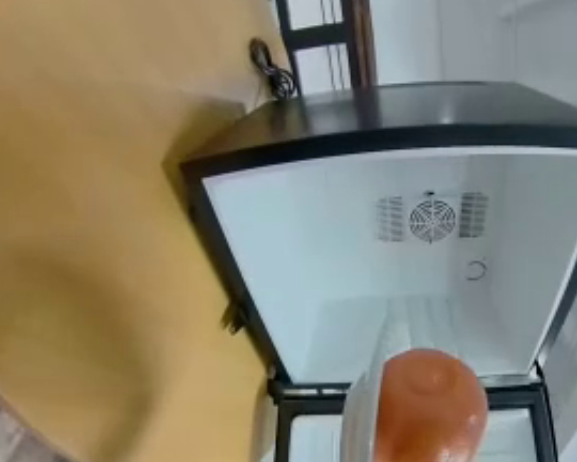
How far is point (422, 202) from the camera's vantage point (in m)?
0.53

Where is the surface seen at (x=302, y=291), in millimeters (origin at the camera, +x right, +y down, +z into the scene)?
(24, 114, 608)

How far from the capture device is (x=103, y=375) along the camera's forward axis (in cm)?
24.5

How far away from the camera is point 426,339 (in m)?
0.53

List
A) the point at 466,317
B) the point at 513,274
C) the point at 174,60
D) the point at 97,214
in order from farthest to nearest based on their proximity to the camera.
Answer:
the point at 466,317, the point at 513,274, the point at 174,60, the point at 97,214

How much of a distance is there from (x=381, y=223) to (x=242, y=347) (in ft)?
1.06

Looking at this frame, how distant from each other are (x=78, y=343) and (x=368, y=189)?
461 mm

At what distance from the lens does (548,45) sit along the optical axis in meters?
2.23

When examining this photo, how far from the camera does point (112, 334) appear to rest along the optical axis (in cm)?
26.5

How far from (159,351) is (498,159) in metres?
0.55

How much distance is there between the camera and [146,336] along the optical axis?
0.30 metres

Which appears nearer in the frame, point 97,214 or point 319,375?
point 97,214

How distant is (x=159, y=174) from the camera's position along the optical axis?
1.187ft

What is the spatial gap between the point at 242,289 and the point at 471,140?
0.32 m

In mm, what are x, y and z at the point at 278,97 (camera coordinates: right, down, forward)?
(-28, -306, 761)

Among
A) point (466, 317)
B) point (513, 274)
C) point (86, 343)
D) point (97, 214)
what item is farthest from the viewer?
point (466, 317)

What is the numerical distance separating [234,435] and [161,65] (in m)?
0.48

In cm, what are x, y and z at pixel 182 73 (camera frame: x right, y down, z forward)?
(-13.6, -20.2, 41.8)

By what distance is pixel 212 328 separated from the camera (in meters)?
0.42

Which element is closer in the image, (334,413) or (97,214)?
(97,214)

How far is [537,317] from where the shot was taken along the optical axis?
375 mm

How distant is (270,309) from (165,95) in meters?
0.30
